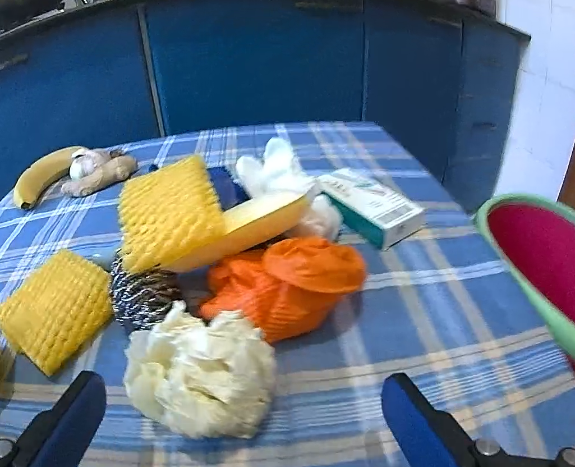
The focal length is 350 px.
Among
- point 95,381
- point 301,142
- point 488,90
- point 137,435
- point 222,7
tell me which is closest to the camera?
point 95,381

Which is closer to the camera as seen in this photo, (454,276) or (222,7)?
(454,276)

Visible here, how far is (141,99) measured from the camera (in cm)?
56.2

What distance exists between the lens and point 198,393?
120 millimetres

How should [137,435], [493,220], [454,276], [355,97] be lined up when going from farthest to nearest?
1. [355,97]
2. [493,220]
3. [454,276]
4. [137,435]

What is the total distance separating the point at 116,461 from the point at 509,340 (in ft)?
0.77

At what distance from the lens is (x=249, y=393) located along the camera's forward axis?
12.2 centimetres

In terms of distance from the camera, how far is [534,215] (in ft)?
1.19

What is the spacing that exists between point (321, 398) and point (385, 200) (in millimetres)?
171

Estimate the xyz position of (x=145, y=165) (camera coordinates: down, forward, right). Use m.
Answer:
(-0.086, 0.388, -0.170)

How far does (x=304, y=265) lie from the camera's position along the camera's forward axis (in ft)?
0.53

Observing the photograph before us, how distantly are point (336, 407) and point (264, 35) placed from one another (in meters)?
0.66

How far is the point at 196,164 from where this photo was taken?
0.20 meters

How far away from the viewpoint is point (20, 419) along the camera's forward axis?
0.13m

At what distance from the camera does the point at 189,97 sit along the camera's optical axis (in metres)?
0.60

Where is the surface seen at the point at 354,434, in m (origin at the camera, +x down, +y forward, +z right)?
(0.091, 0.139, 0.034)

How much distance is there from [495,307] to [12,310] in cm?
33.0

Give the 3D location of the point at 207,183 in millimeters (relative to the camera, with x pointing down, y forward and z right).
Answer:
(-29, 191, -45)

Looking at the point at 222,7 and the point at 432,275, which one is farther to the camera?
the point at 222,7

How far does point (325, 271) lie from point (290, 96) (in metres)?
0.62

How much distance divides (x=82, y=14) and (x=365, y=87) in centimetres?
62.2

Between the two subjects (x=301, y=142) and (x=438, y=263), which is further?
(x=301, y=142)

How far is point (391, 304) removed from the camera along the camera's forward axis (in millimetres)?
206
